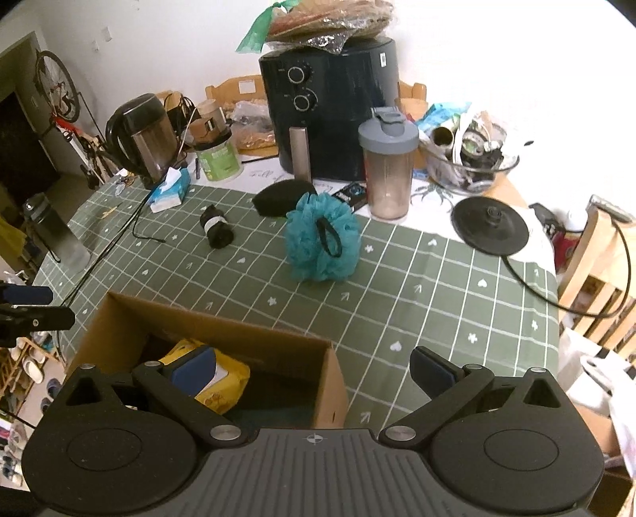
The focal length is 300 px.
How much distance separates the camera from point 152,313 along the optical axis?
0.26 meters

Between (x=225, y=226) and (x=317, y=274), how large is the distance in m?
0.21

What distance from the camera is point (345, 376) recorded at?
34.3 cm

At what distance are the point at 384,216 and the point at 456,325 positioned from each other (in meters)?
0.21

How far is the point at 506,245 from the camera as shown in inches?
16.06

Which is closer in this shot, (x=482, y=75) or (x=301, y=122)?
(x=301, y=122)

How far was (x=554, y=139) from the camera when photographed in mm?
506

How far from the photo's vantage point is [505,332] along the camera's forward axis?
1.101 feet

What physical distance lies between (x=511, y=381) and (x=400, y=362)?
0.28 metres

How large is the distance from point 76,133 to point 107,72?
50.5cm

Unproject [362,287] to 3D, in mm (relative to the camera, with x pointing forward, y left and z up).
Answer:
(419, -68, -17)

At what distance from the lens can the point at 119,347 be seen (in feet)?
0.91

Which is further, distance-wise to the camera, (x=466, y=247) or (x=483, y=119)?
(x=483, y=119)

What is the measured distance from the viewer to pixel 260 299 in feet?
1.42

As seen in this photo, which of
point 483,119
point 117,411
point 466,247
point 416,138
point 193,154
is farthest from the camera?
point 193,154

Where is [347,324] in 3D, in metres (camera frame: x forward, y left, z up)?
(0.385, -0.043, -0.064)

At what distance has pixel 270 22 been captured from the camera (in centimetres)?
30.6

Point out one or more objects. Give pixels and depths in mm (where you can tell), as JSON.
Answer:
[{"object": "black air fryer", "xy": [330, 103], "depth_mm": 440}, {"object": "white band", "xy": [212, 222]}, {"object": "shaker bottle", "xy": [388, 167], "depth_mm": 397}, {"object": "open cardboard box", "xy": [223, 322], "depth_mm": 224}, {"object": "teal bath pouf", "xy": [323, 239], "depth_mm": 364}, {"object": "yellow soft pack", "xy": [223, 378], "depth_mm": 213}]
